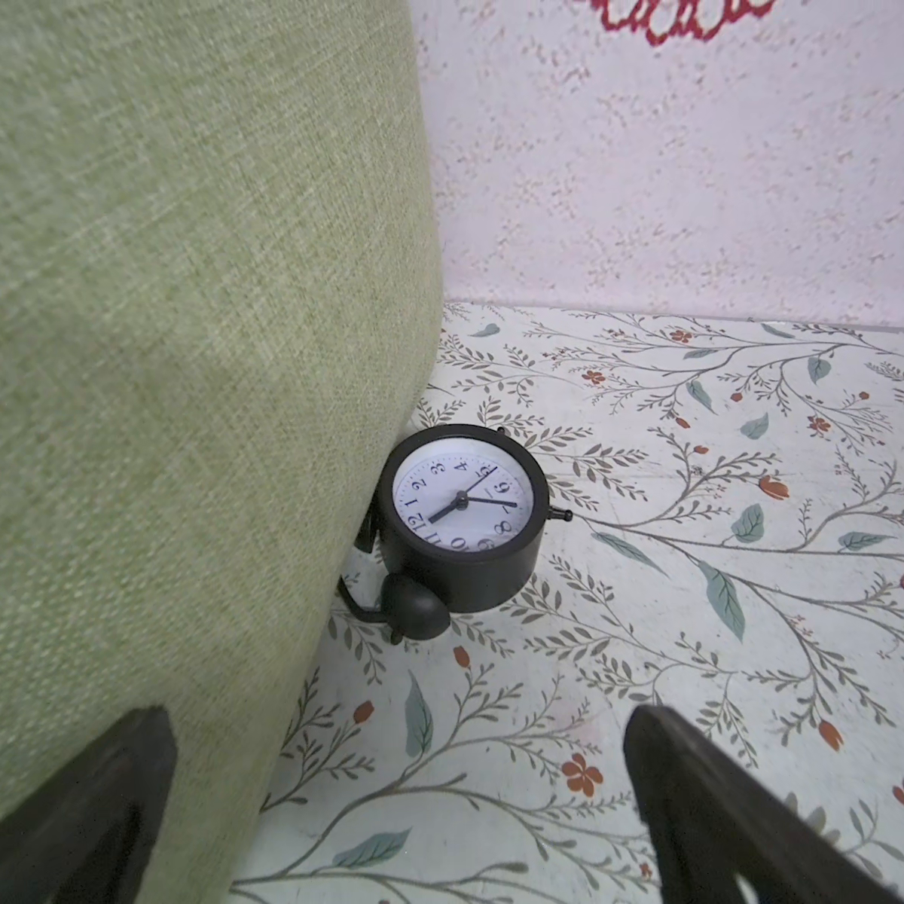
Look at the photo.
- closer_to_gripper the black alarm clock located at (459, 509) or the green pillow located at (38, 392): green pillow
